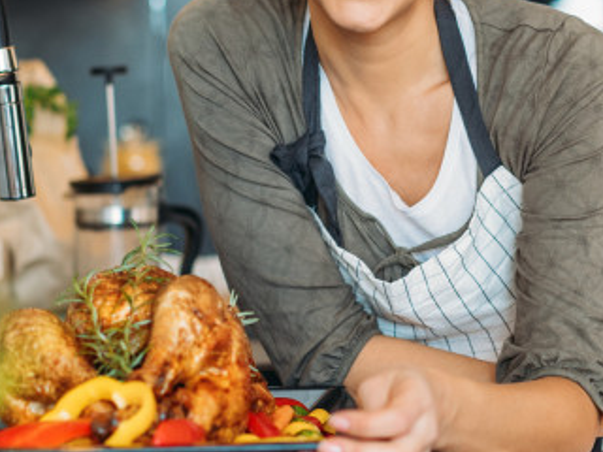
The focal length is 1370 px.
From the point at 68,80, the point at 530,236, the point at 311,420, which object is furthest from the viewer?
the point at 68,80

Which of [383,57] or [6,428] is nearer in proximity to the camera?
[6,428]

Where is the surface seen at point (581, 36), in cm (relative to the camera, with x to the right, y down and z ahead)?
(26, -18, 126)

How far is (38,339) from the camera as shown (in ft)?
2.83

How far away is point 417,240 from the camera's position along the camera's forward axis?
139cm

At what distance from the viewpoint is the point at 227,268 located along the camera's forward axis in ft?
4.15

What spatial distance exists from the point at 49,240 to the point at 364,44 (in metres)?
0.65

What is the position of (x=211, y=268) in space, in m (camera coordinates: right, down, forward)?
(-0.13, 0.06, 1.98)

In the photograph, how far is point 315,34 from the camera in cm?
137

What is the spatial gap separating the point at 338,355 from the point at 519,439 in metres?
0.26

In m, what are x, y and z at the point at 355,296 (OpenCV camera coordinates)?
(0.05, 0.07, 1.37)

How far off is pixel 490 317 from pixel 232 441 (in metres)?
0.57

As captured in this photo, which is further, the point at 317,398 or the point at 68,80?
the point at 68,80

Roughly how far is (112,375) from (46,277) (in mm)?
944

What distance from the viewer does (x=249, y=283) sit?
1.23m

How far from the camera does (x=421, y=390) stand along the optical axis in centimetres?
79

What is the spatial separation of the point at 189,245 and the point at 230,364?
840 millimetres

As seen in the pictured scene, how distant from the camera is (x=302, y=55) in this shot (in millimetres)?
1358

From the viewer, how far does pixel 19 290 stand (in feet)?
5.91

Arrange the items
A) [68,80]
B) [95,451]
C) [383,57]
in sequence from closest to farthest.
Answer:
[95,451], [383,57], [68,80]

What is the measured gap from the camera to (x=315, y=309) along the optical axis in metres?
1.20

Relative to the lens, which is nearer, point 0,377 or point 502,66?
point 0,377

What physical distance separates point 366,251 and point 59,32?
1974 mm
